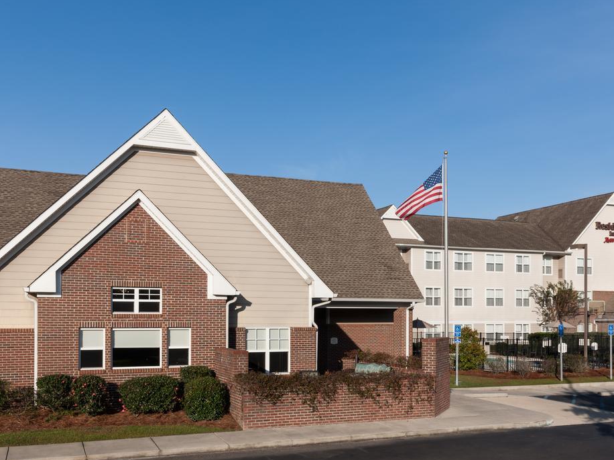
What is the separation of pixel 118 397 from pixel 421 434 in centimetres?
868

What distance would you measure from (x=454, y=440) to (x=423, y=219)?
38.4 m

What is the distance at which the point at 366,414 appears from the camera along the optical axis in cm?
2049

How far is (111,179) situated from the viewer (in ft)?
76.0

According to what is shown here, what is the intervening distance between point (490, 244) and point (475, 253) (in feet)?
6.05

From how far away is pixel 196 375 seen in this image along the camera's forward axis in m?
21.3

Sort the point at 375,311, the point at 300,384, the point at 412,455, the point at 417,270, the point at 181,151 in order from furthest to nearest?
the point at 417,270
the point at 375,311
the point at 181,151
the point at 300,384
the point at 412,455

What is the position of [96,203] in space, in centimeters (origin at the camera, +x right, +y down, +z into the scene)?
(-672, -84, 2280)

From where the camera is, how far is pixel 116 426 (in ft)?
61.6

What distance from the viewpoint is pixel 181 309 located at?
859 inches

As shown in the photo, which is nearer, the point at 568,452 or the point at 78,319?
the point at 568,452

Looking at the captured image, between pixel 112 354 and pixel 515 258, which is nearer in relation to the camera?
pixel 112 354

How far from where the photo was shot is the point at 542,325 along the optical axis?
2205 inches

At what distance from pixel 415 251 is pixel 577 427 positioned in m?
31.1

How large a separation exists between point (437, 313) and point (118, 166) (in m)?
34.2

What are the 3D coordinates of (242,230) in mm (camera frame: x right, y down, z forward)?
(-2245, -3, 24704)

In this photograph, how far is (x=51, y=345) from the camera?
20.2m

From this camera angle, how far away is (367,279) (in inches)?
1113

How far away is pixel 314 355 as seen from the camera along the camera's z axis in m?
24.7

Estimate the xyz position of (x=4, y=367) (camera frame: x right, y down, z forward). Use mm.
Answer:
(-8550, 3897, 20349)

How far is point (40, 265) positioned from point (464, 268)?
3802cm

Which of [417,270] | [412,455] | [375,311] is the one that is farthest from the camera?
[417,270]

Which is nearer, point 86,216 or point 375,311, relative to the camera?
point 86,216
